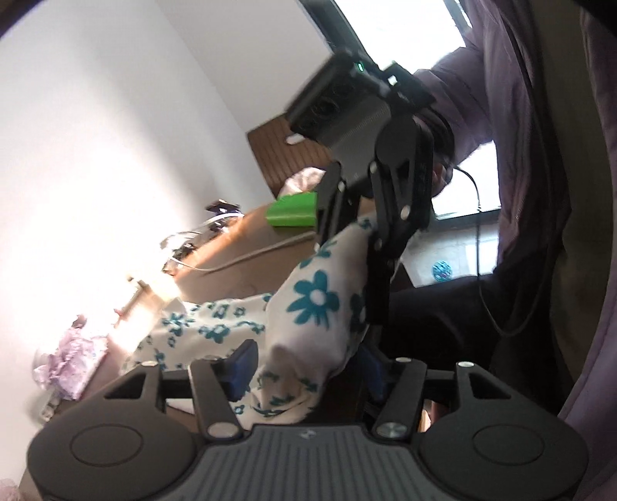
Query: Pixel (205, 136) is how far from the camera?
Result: 1108 mm
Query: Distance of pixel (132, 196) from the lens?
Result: 827 mm
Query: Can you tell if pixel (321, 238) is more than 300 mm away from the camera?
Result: No
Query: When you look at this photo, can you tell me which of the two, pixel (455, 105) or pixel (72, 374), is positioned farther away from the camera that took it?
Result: Pixel (72, 374)
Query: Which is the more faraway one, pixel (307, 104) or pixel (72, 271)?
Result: Pixel (72, 271)
